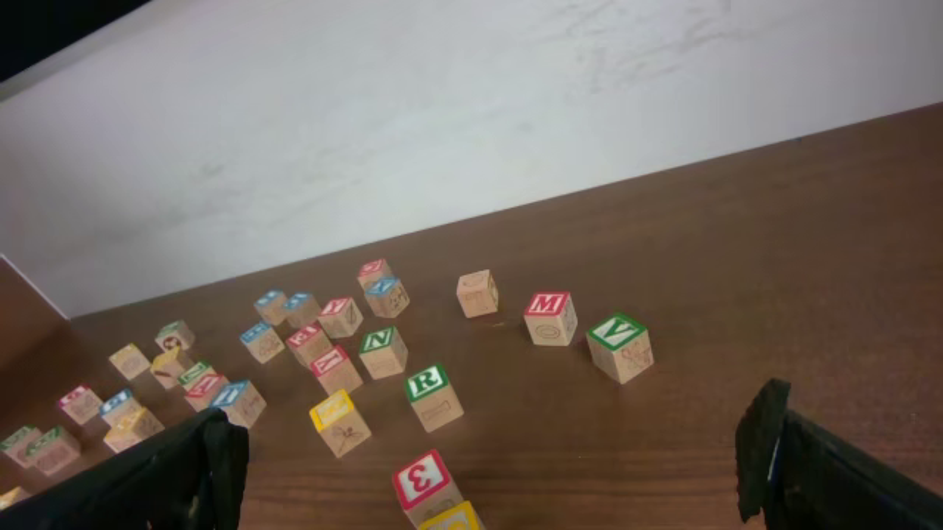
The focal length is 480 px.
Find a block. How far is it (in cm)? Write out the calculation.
Location: (342, 427)
Edge pixels: (324, 401), (355, 446)
Span in pixels = sqrt((355 - 324)^2 + (446 - 401)^2) = 55 px
Real span ≈ 4.1 cm
Distance from the camera = focal length * real span / span in pixels = 480 * 4.1 / 55 = 35.8 cm
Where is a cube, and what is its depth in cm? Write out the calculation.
Location: (621, 346)
Edge pixels: (604, 321), (638, 373)
Span in pixels = sqrt((638 - 604)^2 + (373 - 321)^2) = 62 px
Real span ≈ 4.0 cm
Distance from the camera = focal length * real span / span in pixels = 480 * 4.0 / 62 = 31.0 cm
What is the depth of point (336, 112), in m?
0.613
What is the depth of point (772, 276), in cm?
35.6
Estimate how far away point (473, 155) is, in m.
0.610
